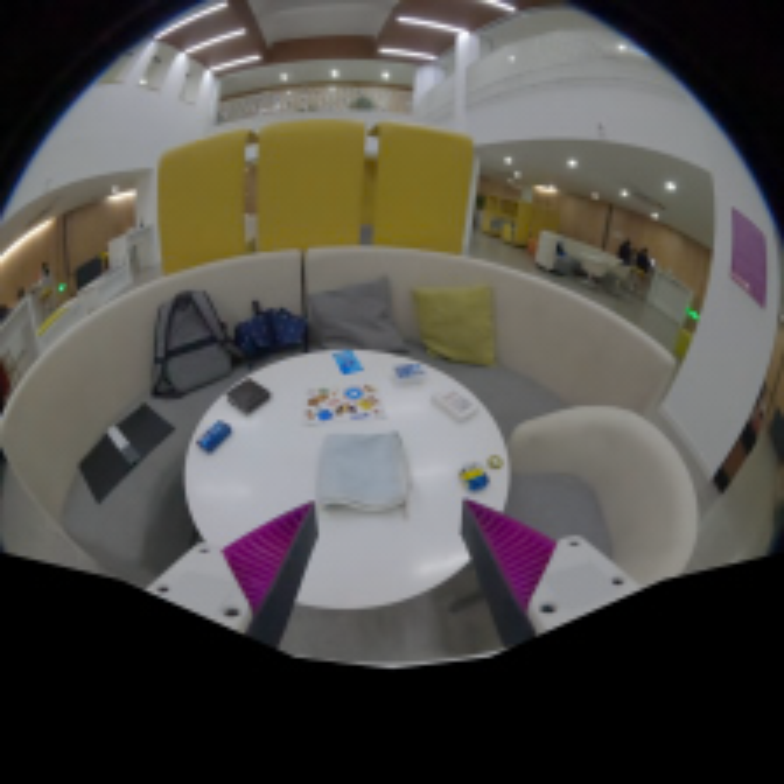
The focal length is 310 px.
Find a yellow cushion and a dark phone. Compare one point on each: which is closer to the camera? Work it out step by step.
Yellow cushion: pixel (460, 323), depth ≈ 147.3 cm
Dark phone: pixel (246, 397), depth ≈ 79.5 cm
Depths: 79.5 < 147.3
Closer: dark phone
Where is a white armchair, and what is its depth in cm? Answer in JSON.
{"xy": [642, 488], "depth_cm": 68.5}
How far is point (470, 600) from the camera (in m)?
1.028
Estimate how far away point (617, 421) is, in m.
0.807
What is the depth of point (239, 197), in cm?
118.4
